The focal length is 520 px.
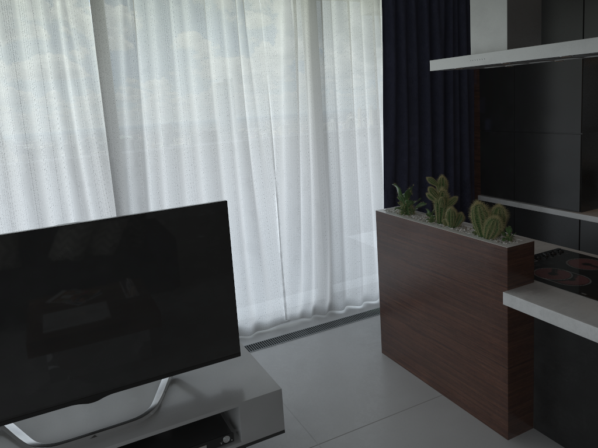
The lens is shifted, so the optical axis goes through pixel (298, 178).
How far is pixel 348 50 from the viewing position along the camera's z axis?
3.83 metres

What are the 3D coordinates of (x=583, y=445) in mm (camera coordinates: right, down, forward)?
(1280, 1206, 2319)

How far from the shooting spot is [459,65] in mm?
2769

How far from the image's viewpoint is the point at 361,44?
390 centimetres

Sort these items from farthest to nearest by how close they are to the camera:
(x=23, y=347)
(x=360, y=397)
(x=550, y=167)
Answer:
1. (x=550, y=167)
2. (x=360, y=397)
3. (x=23, y=347)

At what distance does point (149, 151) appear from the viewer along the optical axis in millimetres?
3332

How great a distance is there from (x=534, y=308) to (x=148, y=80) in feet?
8.24

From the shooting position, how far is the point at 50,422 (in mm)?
2024

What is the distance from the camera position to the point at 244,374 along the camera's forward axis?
7.50 ft

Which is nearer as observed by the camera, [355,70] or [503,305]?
[503,305]

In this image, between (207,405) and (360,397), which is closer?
(207,405)

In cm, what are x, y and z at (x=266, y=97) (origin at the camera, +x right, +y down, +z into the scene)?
(-23, -56, 361)

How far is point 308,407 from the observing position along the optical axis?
2.86 metres

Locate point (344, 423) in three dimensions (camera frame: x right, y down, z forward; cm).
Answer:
(24, 128, 270)

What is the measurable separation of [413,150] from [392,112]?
38cm

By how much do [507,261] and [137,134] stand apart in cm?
223

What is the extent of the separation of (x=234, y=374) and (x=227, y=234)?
2.10ft

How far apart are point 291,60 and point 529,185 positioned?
6.85 feet

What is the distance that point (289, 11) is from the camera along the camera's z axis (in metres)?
3.59

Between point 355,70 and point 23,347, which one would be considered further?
point 355,70

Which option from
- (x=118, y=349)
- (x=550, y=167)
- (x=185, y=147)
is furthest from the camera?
(x=550, y=167)

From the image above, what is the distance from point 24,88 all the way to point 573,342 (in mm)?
3128

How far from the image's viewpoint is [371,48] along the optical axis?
3.93 metres
